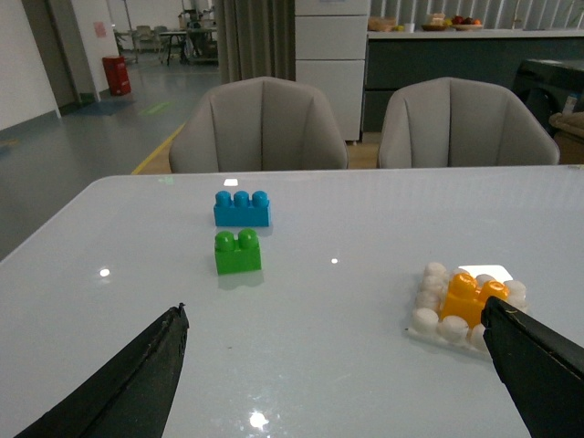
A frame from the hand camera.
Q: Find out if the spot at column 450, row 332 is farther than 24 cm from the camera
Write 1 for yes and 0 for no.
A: 1
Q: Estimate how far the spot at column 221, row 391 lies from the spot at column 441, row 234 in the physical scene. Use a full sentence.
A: Between the spot at column 441, row 234 and the spot at column 221, row 391, the distance is 43.8 cm.
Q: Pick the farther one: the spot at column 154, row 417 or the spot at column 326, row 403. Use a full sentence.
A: Checking the spot at column 154, row 417 against the spot at column 326, row 403, the farther from the camera turns out to be the spot at column 326, row 403.
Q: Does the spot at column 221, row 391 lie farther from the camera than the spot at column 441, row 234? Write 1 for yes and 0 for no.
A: 0
